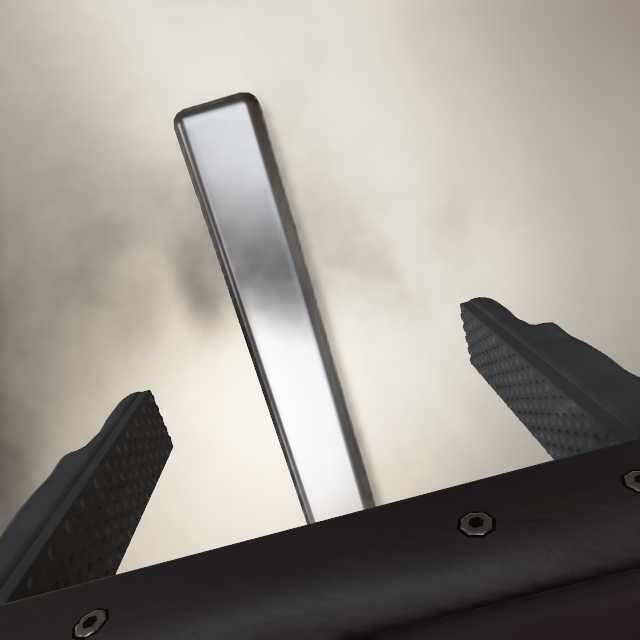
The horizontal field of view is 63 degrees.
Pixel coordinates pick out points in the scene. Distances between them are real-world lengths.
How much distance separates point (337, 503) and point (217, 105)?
0.18 metres

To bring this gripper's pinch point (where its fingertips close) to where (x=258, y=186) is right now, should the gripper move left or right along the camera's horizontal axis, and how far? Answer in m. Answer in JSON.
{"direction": "left", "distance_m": 0.021}

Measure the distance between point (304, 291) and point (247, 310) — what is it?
0.03m

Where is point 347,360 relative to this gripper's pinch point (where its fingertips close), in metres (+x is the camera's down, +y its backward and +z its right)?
(-0.001, -0.062, 0.016)

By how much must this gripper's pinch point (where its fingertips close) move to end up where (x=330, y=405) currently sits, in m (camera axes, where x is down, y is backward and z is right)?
(0.018, -0.049, 0.007)

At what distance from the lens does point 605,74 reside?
215 mm

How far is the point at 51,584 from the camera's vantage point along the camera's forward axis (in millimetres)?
107

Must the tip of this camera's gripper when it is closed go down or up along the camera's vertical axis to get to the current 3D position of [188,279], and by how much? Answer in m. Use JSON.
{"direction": "up", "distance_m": 0.038}

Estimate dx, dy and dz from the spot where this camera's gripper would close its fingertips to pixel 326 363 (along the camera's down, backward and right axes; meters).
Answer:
(-0.001, -0.044, 0.006)

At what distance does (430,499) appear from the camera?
0.233 ft

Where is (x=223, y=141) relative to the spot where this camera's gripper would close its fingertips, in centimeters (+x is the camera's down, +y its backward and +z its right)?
(-8.9, -1.6, -3.4)

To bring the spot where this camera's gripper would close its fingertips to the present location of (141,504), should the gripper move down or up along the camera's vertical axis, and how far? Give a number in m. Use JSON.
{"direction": "down", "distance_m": 0.034}

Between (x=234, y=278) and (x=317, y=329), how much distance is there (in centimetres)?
4.1

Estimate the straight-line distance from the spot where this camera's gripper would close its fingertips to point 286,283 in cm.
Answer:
4.9

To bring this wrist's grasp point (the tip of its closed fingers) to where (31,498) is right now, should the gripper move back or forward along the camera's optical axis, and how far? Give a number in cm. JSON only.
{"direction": "back", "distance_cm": 5.7}

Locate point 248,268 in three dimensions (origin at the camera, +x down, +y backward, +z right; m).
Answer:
(-0.021, -0.215, -0.029)

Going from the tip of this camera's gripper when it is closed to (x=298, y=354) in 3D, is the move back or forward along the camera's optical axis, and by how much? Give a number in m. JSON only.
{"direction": "forward", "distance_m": 0.042}

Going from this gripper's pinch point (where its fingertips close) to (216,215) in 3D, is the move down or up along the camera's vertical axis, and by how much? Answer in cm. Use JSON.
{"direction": "up", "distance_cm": 6.2}

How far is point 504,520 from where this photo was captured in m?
0.06

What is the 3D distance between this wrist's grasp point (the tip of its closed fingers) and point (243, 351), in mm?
68
